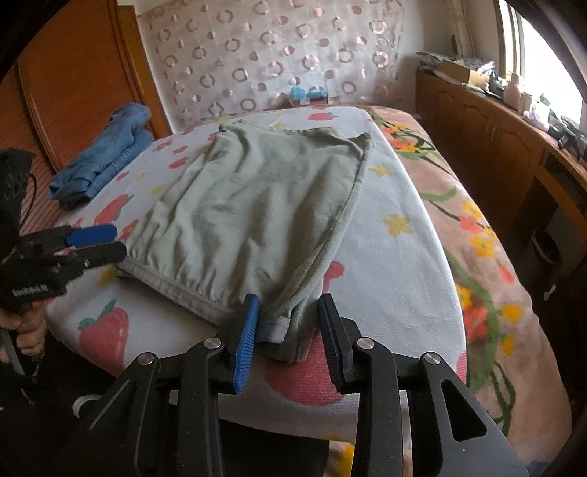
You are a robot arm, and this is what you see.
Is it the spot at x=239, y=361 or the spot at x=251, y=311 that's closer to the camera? The spot at x=239, y=361.
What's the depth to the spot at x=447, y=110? 111.0 cm.
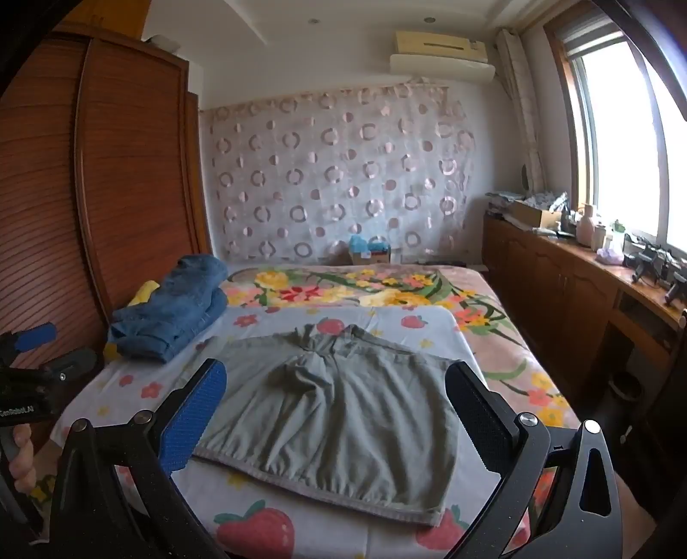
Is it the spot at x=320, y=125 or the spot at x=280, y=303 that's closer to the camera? The spot at x=280, y=303.
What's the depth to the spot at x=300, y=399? 32.2 cm.
